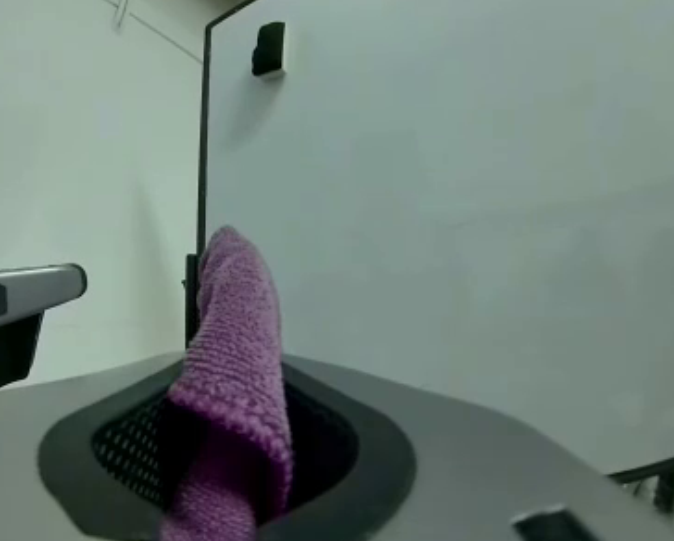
how far is the spot at pixel (463, 349) from the cloth at pixel (226, 364) in real life
No need to be exact. Reply in plain English.

The spot at pixel (463, 349) lies at a distance from the cloth at pixel (226, 364) of about 0.32 meters.

What's the as-the-crow-flies distance from the spot at pixel (297, 6) to the spot at pixel (4, 167)? No need to be exact. Reply in plain English.

Between the spot at pixel (297, 6) and the spot at pixel (4, 167), the distance is 0.78 meters.

depth from camera for the cloth at pixel (226, 364)
No need to be exact. Reply in plain English.

From where the picture was taken, the cloth at pixel (226, 364) is about 0.06 meters away.

